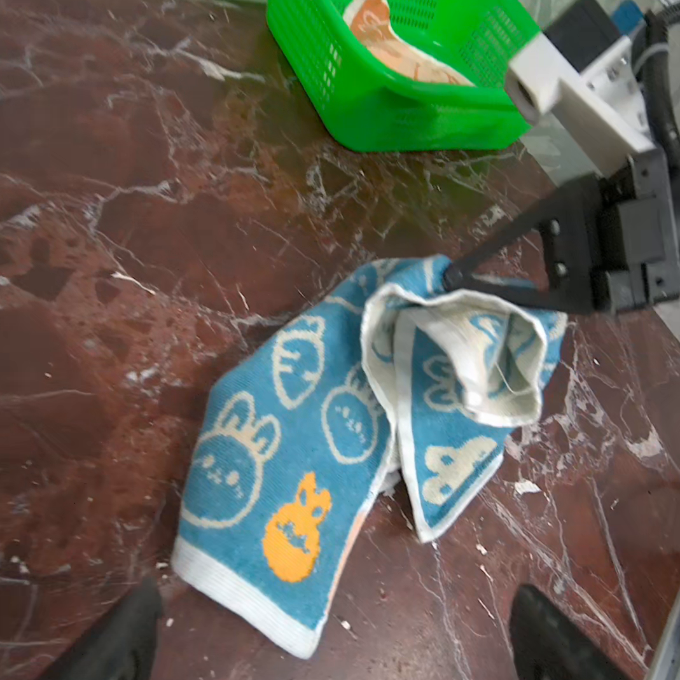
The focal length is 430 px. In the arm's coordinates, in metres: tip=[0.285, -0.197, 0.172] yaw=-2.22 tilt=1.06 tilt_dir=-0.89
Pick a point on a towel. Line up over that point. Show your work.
Towel: pixel (392, 387)
Where the gripper would land: (203, 632)
Error right in the image ~ 0.101 m
Error up in the image ~ 0.135 m
Image right, in the arm's axes = (cos(yaw), sin(yaw)) = (cos(-2.22), sin(-2.22)) = (-0.605, -0.797)
Image up, in the arm's axes = (-sin(yaw), cos(yaw)) = (0.797, -0.605)
Move = error right * image right + error up * image up = 0.101 * (-0.605, -0.797) + 0.135 * (0.797, -0.605) = (0.046, -0.162) m
Target = tip + move = (0.285, -0.197) + (0.046, -0.162) = (0.331, -0.359) m
Length of the move = sqrt(0.046**2 + (-0.162)**2) = 0.168 m
Already lined up (within 0.02 m)? 0.168 >= 0.02, so no
